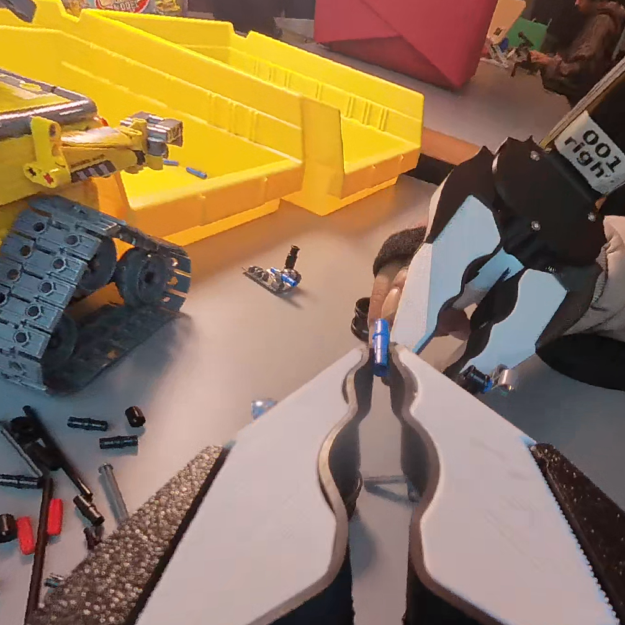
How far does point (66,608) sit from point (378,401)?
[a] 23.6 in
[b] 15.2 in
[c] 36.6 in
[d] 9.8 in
[d]
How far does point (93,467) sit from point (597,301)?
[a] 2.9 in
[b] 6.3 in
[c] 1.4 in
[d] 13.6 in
[d]
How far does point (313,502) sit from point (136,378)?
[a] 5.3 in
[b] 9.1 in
[b]
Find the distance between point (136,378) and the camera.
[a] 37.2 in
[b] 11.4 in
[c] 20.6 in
[b]
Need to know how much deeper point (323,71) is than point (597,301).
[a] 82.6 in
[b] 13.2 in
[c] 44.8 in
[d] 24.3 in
[b]
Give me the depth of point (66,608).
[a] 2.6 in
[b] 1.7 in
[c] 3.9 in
[a]
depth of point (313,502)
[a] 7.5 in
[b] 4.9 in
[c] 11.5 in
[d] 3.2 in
[d]
